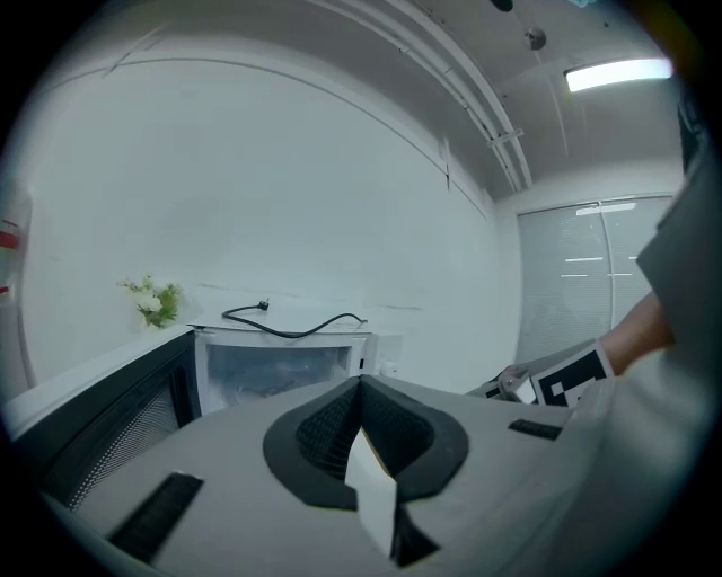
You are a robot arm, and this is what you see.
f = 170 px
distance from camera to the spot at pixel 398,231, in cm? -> Estimated at 88.1 cm.
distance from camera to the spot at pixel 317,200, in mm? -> Looks like 639 mm.
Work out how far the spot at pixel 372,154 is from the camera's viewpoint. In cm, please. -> Estimated at 79.8 cm.
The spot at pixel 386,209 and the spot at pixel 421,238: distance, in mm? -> 297 mm
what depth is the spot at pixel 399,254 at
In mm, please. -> Somewhere near 883 mm.
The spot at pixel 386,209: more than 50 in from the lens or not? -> no
